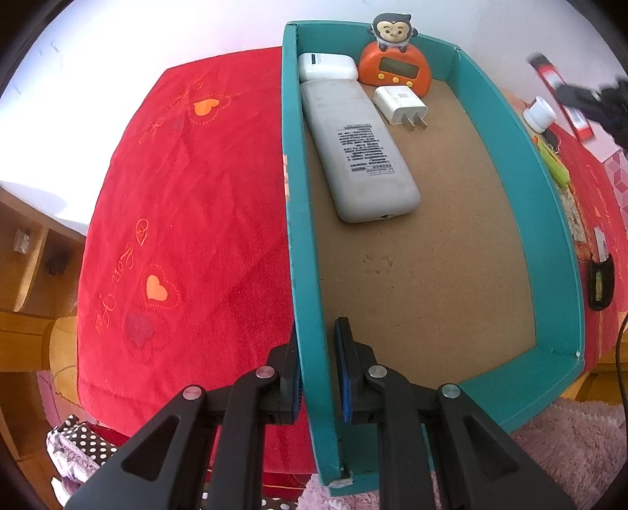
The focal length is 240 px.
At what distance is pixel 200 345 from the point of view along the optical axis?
126mm

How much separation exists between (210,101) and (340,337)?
22.4cm

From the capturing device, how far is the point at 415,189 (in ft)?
0.45

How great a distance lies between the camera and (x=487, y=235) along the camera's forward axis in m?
0.15

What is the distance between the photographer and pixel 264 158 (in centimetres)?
15.5

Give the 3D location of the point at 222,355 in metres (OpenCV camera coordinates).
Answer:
(-0.057, 0.054, 0.126)

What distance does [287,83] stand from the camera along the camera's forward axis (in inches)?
4.27

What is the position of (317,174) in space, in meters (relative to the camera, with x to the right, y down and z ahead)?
(-0.001, -0.059, 0.153)

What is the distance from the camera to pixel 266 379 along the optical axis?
0.07 meters

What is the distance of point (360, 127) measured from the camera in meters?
0.14

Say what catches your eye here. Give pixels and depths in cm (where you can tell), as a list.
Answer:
- teal box (557, 235)
- red embroidered cloth (188, 220): 14.3 cm

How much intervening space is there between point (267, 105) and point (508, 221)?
22.5cm

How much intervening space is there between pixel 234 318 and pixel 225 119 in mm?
158

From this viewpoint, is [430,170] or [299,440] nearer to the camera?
[299,440]

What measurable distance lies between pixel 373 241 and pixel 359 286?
2.9 centimetres

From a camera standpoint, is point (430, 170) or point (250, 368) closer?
point (250, 368)

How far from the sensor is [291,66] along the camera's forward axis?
0.11m
